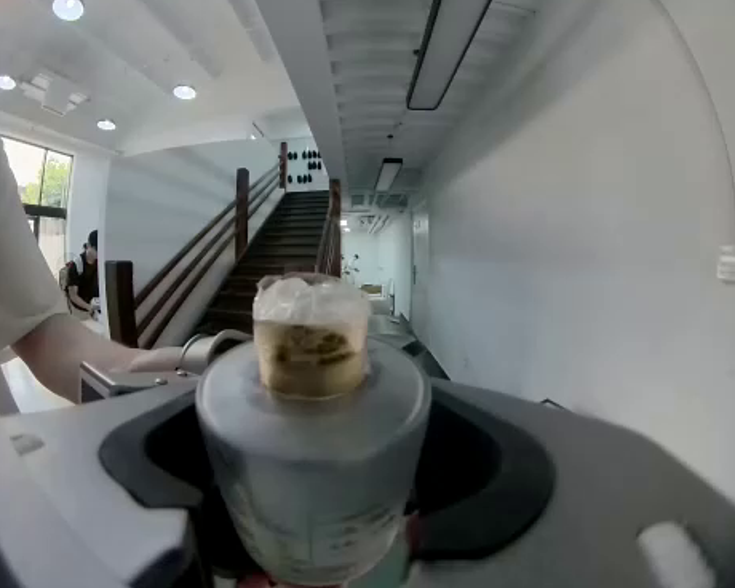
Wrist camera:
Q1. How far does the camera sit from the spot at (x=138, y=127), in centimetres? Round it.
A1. About 405 cm

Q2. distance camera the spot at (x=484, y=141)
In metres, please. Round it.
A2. About 1.57 m

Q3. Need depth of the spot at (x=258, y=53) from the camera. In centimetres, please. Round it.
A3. About 321 cm

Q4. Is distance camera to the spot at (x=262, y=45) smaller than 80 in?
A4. No

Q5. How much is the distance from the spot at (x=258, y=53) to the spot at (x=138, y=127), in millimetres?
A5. About 4663 mm

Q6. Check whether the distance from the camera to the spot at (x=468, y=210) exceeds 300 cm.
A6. No

